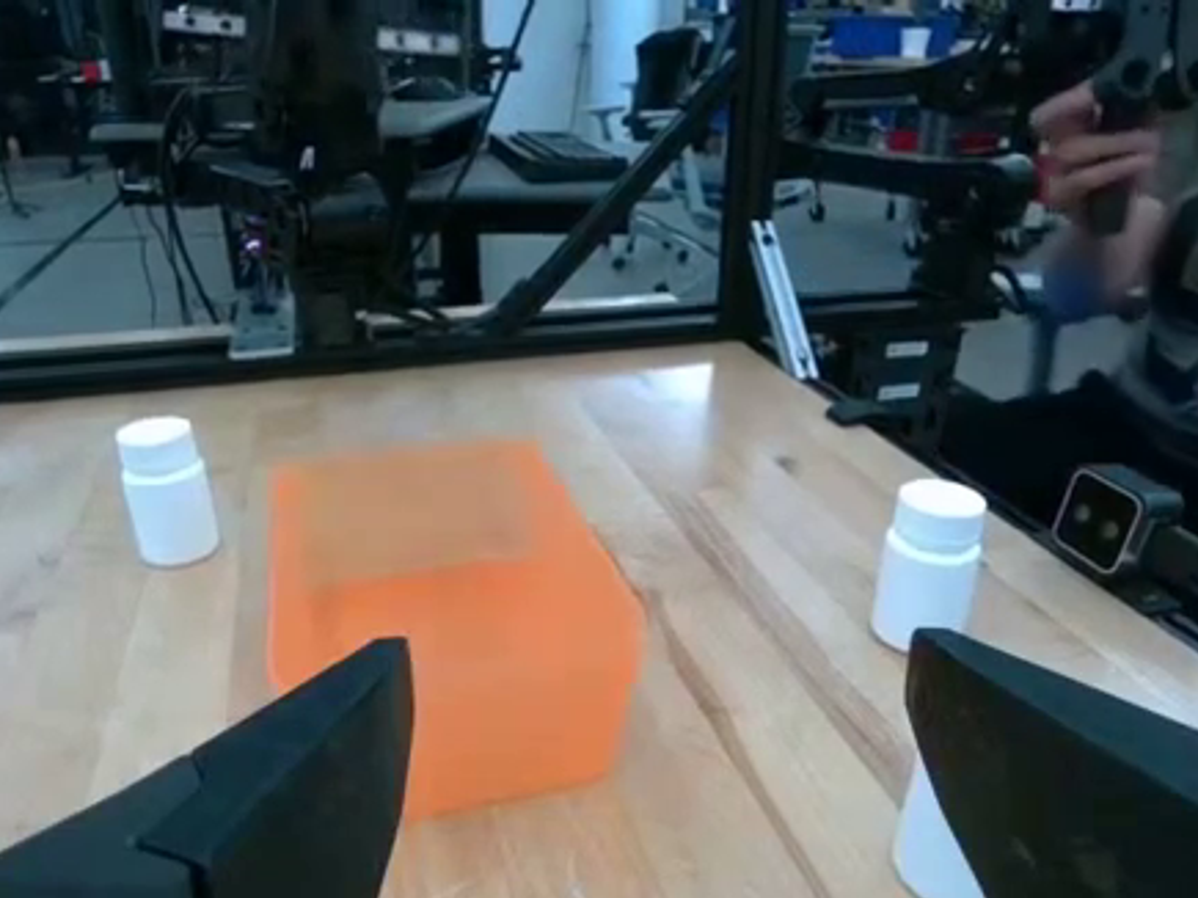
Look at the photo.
Before the grasp: does the cap at [940, 508] fit within a 60 millimetres grip aperture?
Yep.
How far into the scene is the cap at [940, 508], counting from the camera in mm?
Around 373 millimetres.
Roughly how far is the cap at [940, 508] from the orange basket at [439, 552] in the actual scene in mm?
Around 234 millimetres.
